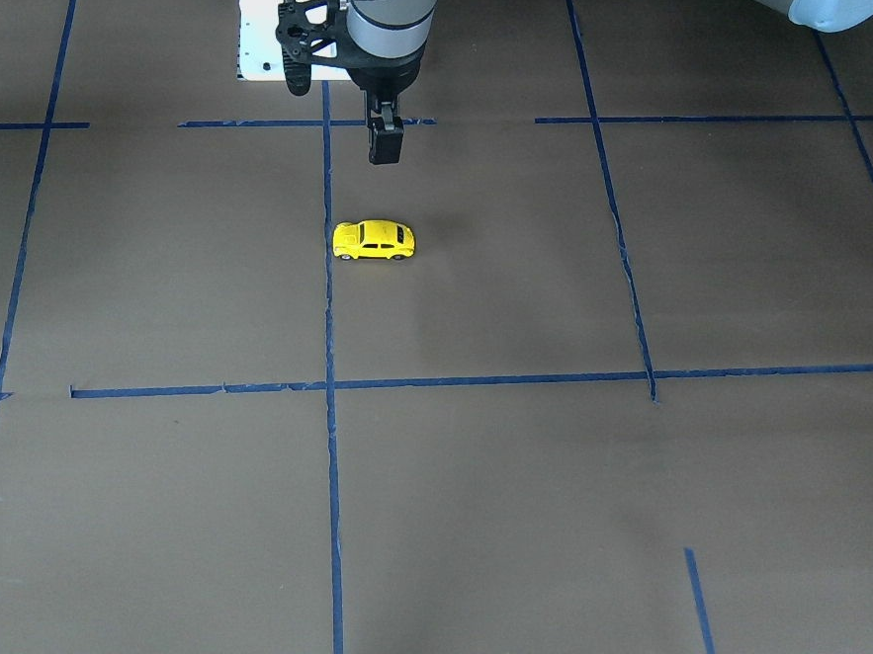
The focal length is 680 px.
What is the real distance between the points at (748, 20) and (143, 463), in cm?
114.6
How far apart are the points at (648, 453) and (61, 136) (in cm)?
88.7
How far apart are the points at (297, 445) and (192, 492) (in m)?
0.129
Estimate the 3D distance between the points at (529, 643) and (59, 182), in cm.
82.0
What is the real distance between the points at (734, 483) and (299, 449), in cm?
51.6
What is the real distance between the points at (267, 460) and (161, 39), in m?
0.675
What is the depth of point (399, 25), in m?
0.558
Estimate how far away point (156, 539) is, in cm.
75.6
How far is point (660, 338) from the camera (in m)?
0.879
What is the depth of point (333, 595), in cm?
73.7
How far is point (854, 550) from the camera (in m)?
0.779
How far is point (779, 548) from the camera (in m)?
0.778
